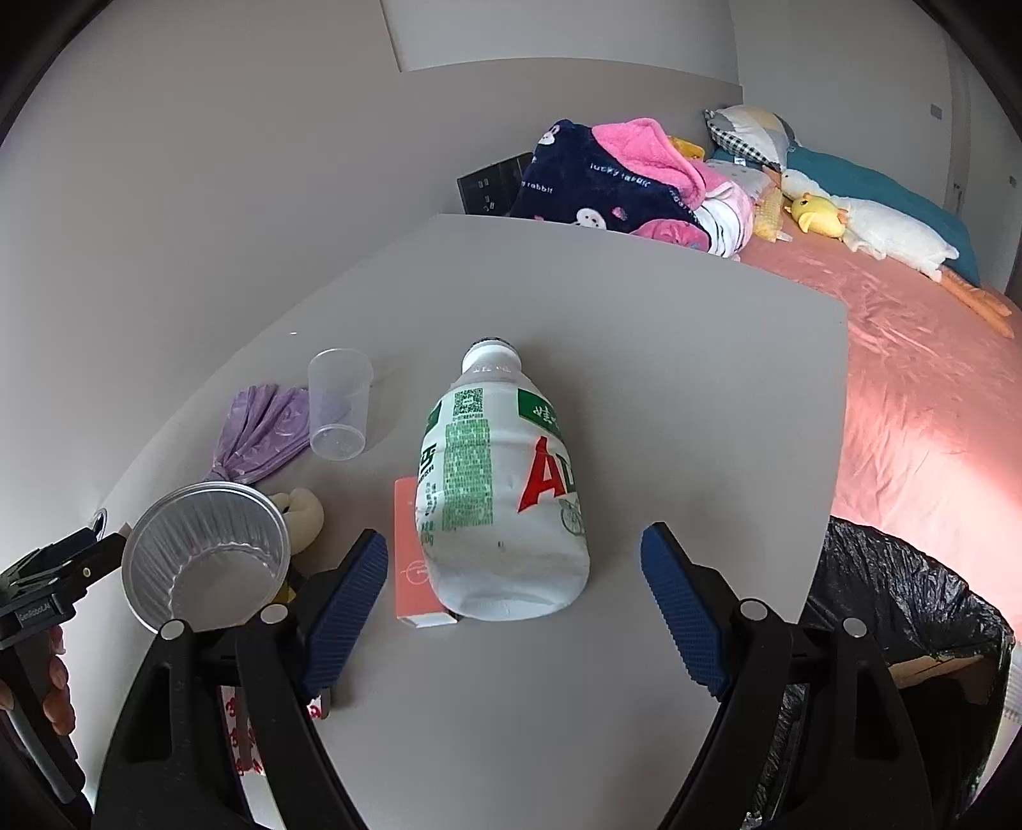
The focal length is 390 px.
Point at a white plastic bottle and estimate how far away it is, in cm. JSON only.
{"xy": [498, 517], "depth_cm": 13.3}
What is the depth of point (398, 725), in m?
0.12
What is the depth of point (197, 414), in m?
0.29
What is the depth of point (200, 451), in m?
0.25
